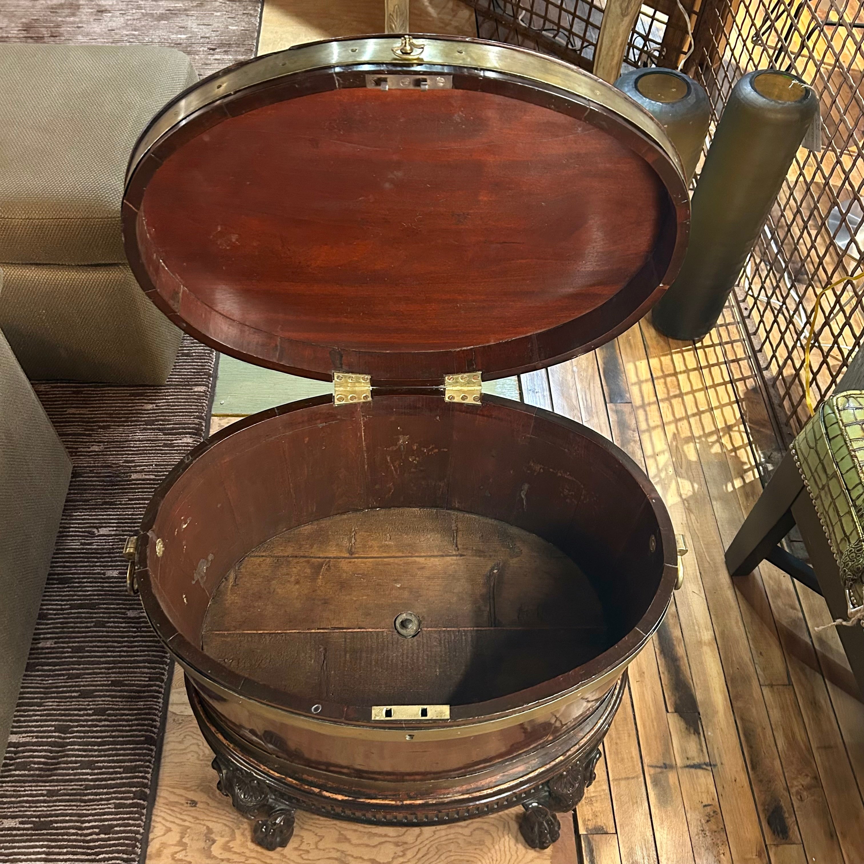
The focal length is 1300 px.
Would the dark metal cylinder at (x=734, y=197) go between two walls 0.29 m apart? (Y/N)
Y.

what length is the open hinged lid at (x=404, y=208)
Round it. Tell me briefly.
around 0.6 m

